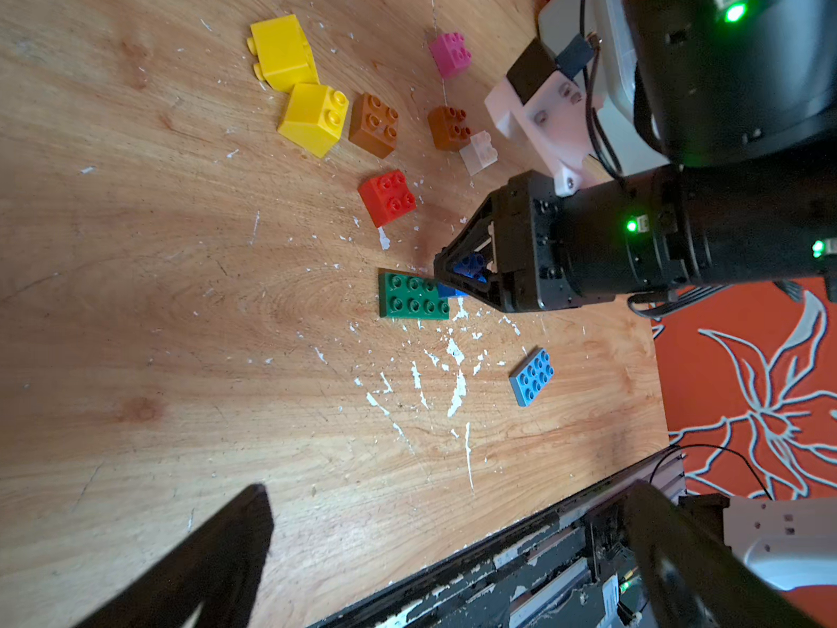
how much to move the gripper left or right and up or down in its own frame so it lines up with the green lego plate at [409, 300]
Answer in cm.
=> 2.7 centimetres left, then 3.9 centimetres down
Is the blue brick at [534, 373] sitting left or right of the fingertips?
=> right
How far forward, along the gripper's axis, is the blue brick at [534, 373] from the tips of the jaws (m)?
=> 0.239 metres
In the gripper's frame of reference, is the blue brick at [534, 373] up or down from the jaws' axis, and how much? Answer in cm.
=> 14.7 centimetres down
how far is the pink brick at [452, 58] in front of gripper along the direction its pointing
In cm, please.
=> 35.8 centimetres
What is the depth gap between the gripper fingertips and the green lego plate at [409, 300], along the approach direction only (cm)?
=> 18.5 centimetres
